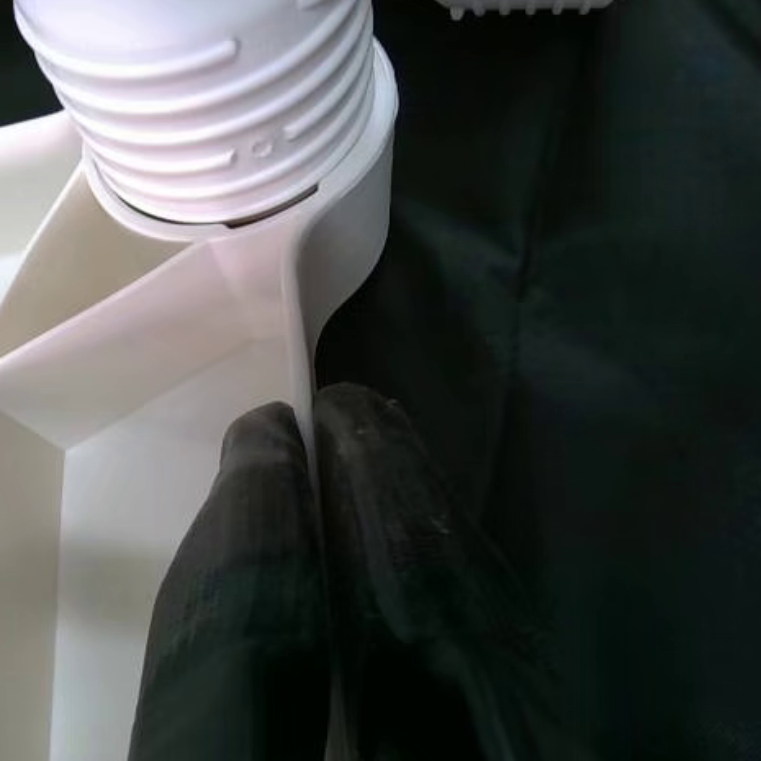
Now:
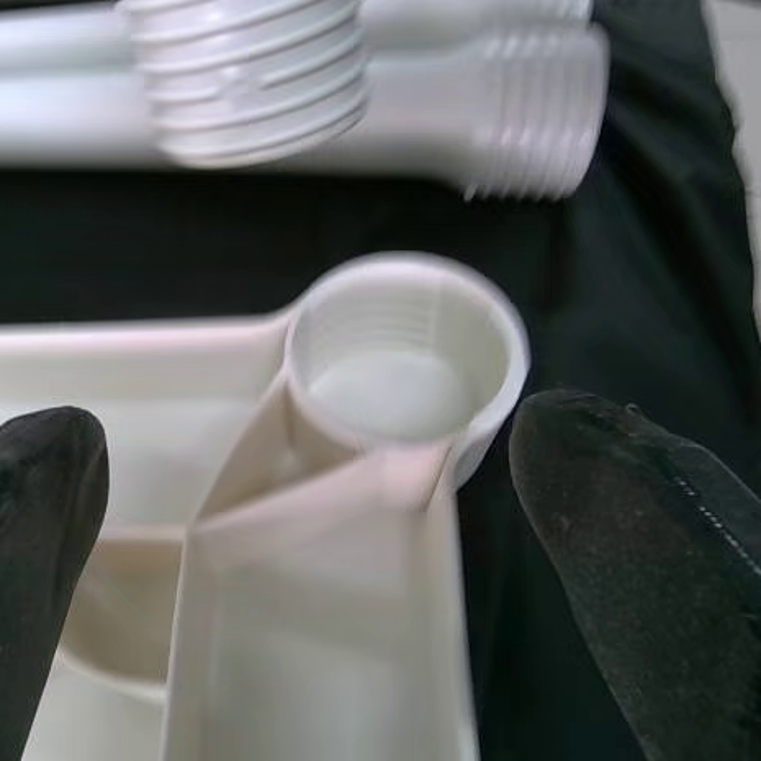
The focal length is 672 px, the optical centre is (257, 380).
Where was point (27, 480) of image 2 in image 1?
on the gripper
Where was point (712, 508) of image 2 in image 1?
on the gripper
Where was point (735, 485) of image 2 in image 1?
on the gripper
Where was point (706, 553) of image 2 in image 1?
on the gripper
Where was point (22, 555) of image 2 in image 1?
on the gripper
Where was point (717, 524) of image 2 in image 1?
on the gripper
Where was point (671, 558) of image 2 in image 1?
on the gripper
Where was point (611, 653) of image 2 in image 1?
on the gripper
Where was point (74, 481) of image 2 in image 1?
on the gripper
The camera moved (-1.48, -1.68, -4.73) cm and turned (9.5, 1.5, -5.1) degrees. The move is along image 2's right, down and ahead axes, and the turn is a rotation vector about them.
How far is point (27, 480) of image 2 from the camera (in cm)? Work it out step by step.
Match in image 1: it moves with the camera, so can't triangulate
Estimated depth ≈ 7.3 cm
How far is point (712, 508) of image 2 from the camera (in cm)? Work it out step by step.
Match in image 1: it moves with the camera, so can't triangulate
Estimated depth ≈ 6.4 cm
